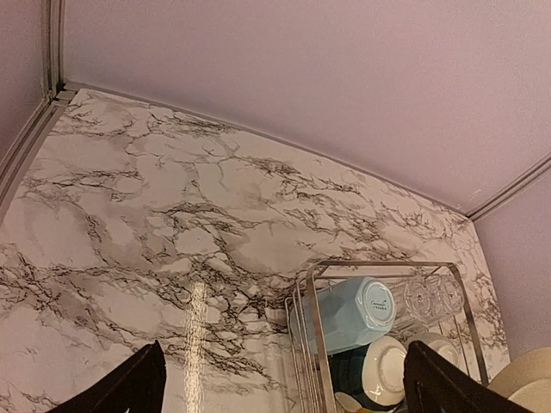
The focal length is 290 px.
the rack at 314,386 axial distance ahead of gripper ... 5.7 in
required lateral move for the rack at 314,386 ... Right
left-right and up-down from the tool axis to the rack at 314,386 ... 1.7 in right, 10.2 in down
